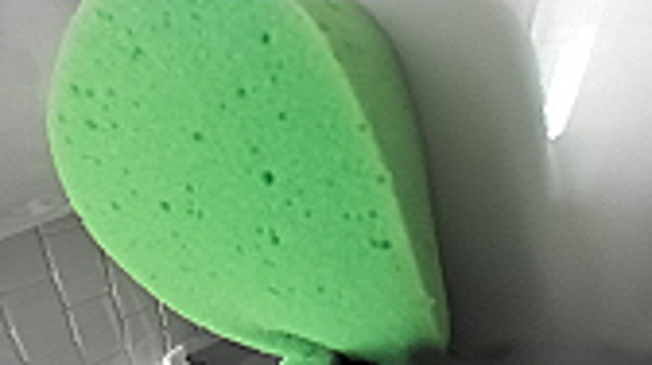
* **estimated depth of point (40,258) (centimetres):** 57
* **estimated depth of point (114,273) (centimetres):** 66
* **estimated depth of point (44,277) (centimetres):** 58
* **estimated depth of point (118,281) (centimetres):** 67
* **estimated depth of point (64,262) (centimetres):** 60
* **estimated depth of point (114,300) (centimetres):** 68
